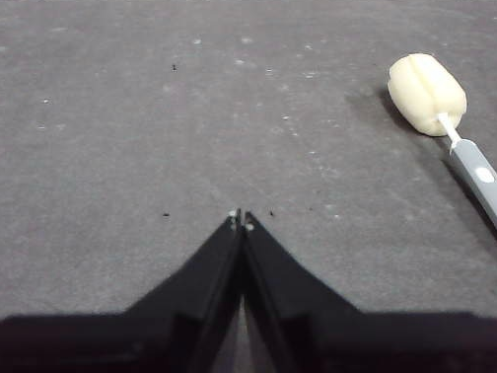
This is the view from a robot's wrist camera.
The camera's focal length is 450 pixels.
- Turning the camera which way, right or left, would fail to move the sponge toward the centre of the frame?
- left
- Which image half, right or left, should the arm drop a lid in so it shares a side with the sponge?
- right
